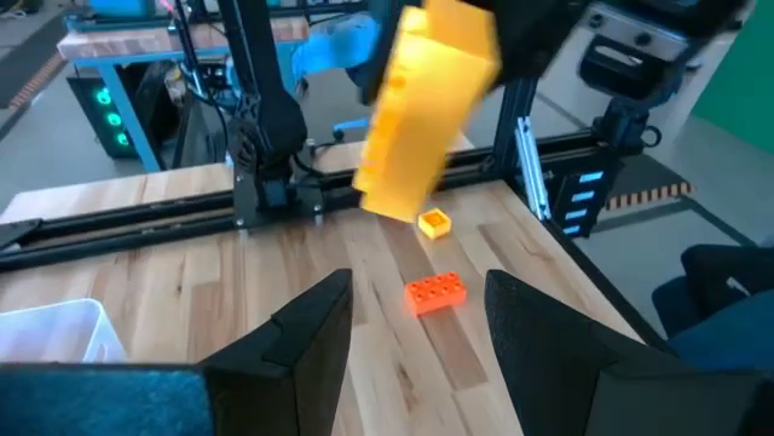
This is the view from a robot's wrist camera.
Q1. How wide is the small orange studded plastic brick at (433, 292), so I know how far to open the claw? [millimetres] Leave out the unit.
A1. 36

Q2. How much length does the small orange studded plastic brick at (433, 292) have? [millimetres] Leave out the unit.
A2. 68

Q3. If you stretched a string from the small orange studded plastic brick at (433, 292) straight to the yellow block at (426, 127), how long would it be? [millimetres] Leave out the unit.
A3. 341

Q4. Give me the depth of the small orange studded plastic brick at (433, 292). [millimetres] Leave out the unit.
A4. 451

